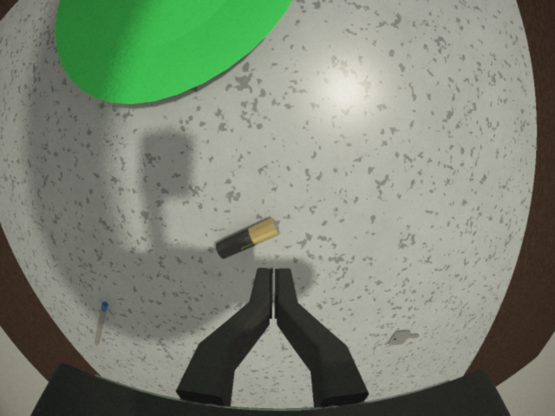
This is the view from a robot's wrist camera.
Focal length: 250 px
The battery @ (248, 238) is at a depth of 7 in.
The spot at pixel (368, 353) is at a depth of 10 in.
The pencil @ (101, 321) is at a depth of 9 in.
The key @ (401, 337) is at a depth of 10 in.
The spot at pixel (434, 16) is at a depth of 5 in.
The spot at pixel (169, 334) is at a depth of 10 in.
